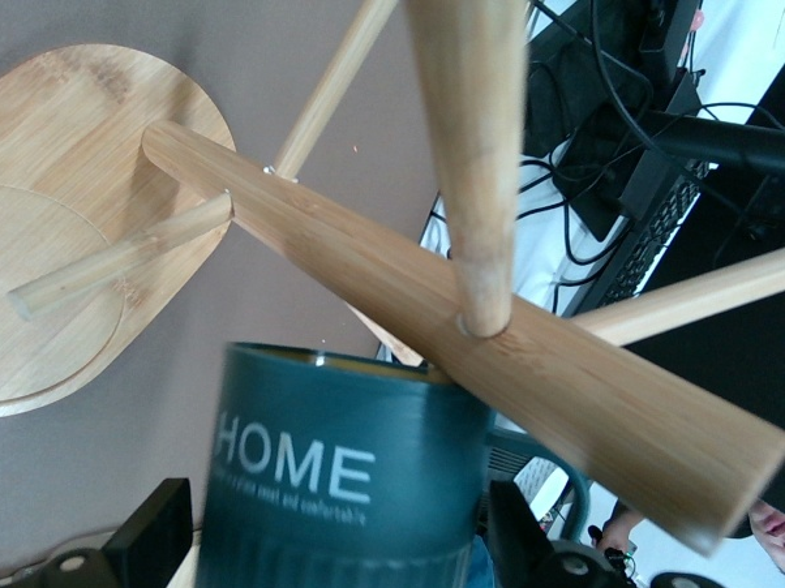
Question: left or right for the cutting board near (x=52, y=179)
Answer: left

Question: How far from the tips of my gripper is the cup near (x=348, y=462)? Use cm.
Answer: 6.4 cm

Question: Up-down offset from the TCP line to the cutting board near (x=52, y=179), per the wrist camera? Use cm.
Answer: up: 12.3 cm

Question: please estimate depth for the cutting board near (x=52, y=179)
Use cm.
Answer: 24.3 cm

